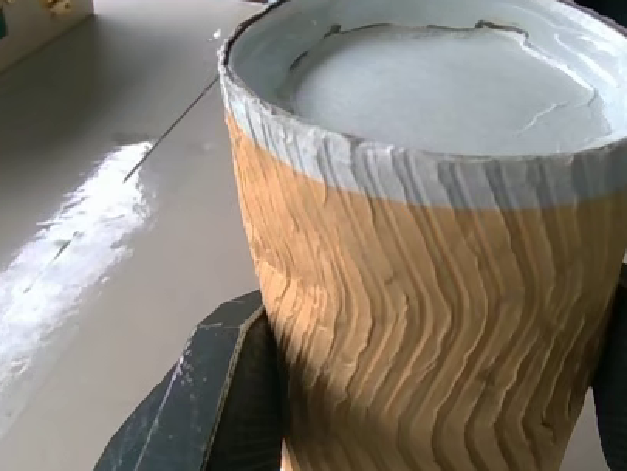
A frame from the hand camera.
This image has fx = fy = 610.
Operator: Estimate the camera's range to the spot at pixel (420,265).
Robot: 6.3 cm
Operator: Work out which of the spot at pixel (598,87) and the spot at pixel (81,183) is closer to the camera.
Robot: the spot at pixel (598,87)
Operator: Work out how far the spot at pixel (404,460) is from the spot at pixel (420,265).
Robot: 2.8 cm
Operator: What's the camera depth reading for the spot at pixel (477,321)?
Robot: 6.5 cm
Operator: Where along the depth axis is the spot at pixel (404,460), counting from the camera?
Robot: 7.6 cm
